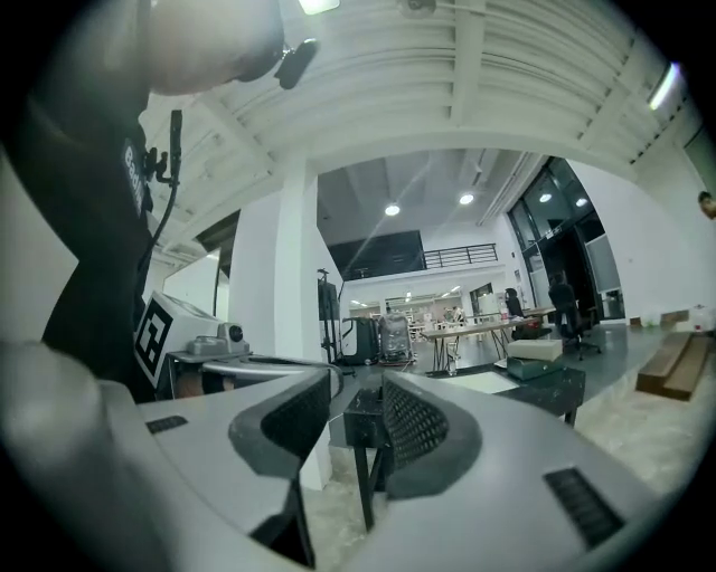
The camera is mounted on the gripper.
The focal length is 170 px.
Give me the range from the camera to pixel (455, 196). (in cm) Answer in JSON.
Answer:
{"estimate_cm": 499}
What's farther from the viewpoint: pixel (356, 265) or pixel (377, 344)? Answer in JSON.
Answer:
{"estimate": "pixel (356, 265)"}
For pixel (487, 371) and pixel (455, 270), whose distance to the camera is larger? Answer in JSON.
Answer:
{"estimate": "pixel (455, 270)"}
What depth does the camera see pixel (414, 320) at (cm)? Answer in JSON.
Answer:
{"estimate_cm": 558}
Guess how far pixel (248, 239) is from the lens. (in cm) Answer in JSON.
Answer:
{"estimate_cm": 157}
